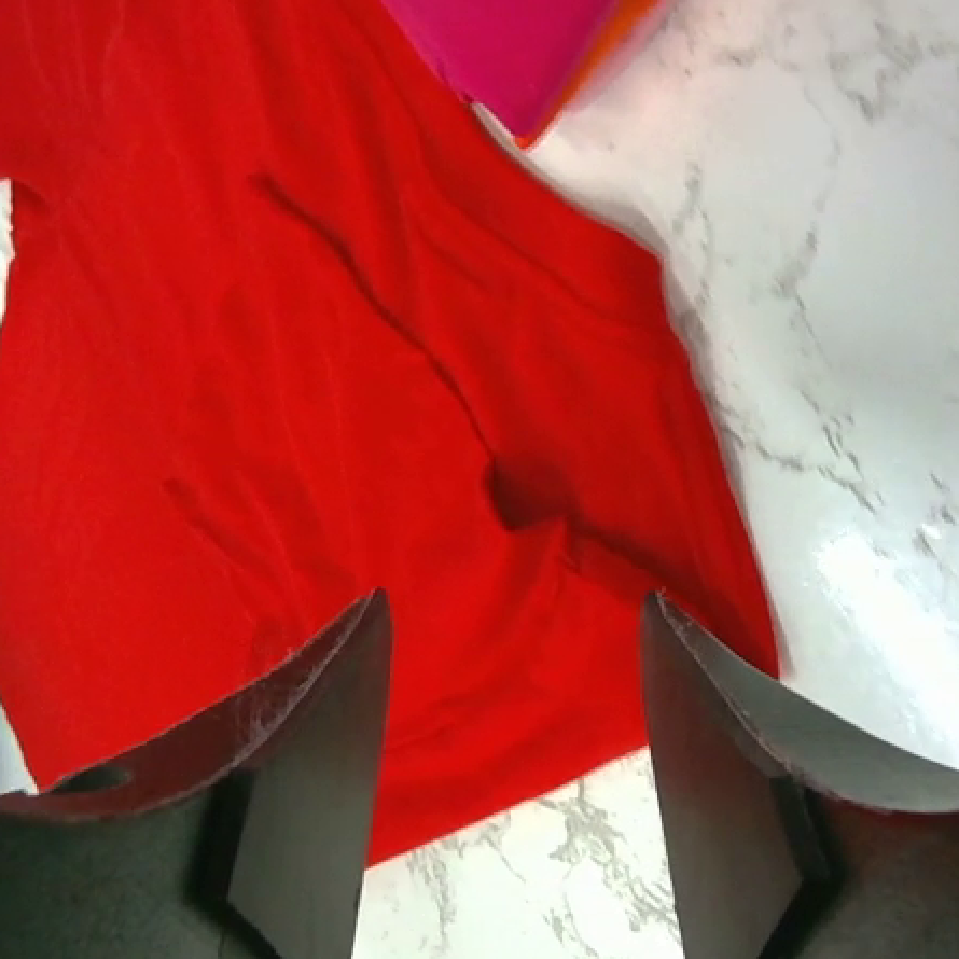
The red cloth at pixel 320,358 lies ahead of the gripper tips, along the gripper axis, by 156 millimetres.
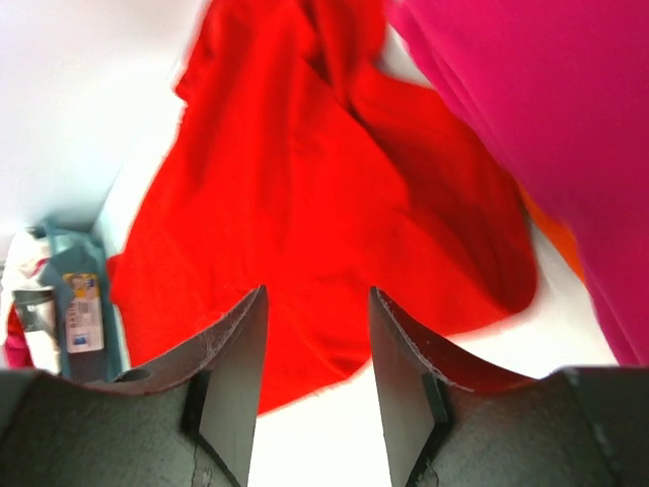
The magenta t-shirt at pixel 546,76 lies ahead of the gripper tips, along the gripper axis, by 39 millimetres.
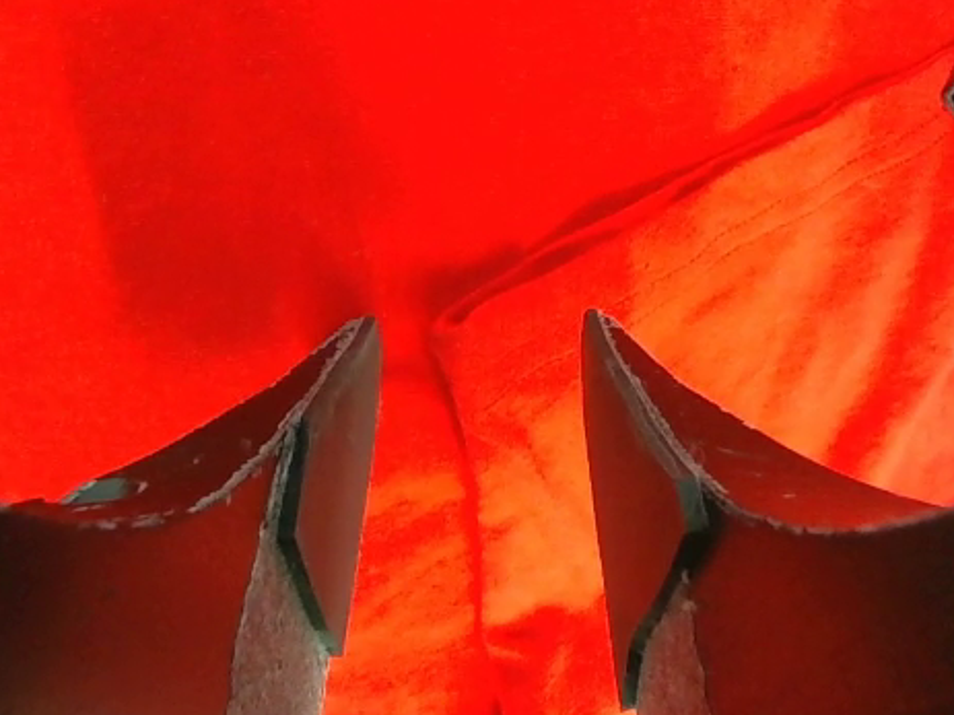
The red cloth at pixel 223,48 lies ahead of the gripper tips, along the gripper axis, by 24 millimetres.
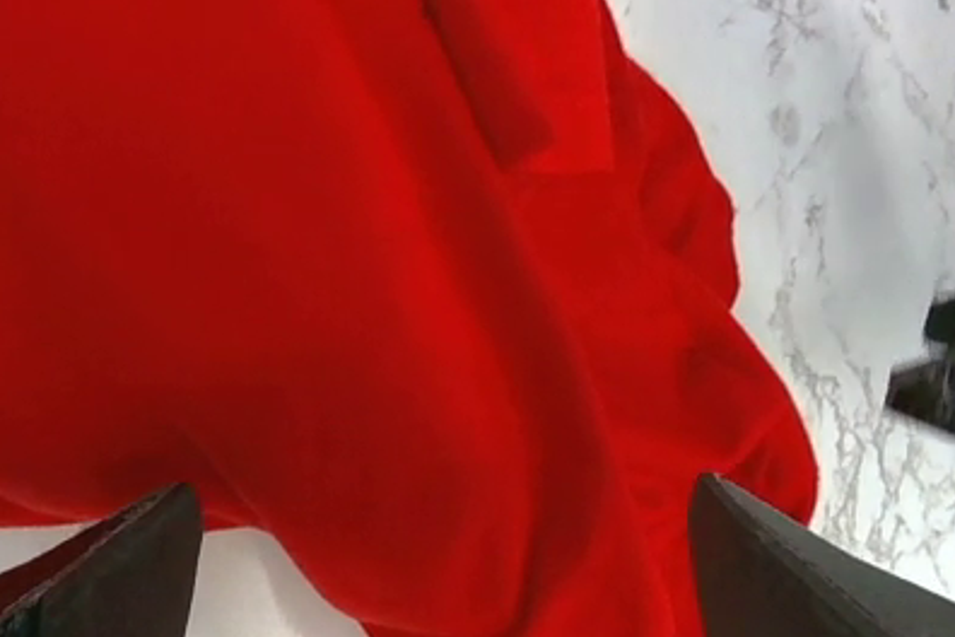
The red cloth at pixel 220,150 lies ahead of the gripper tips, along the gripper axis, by 47 millimetres.
